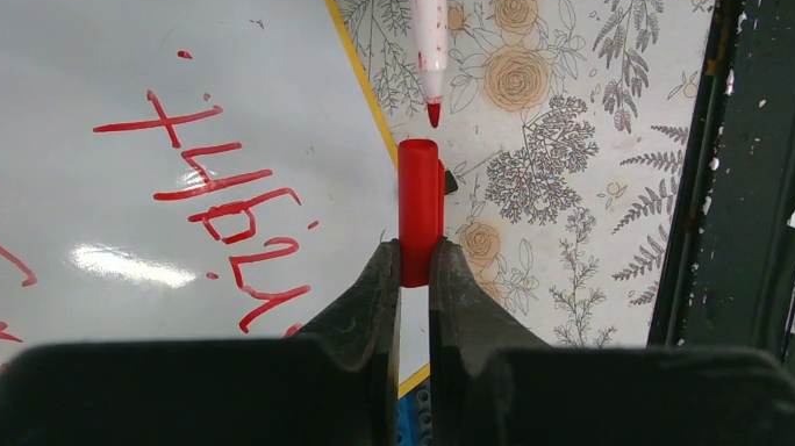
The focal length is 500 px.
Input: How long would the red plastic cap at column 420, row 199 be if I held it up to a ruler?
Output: 39 millimeters.
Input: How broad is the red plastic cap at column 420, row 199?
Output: 12 millimeters.
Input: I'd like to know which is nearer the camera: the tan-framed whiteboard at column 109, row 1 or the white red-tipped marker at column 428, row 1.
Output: The white red-tipped marker.
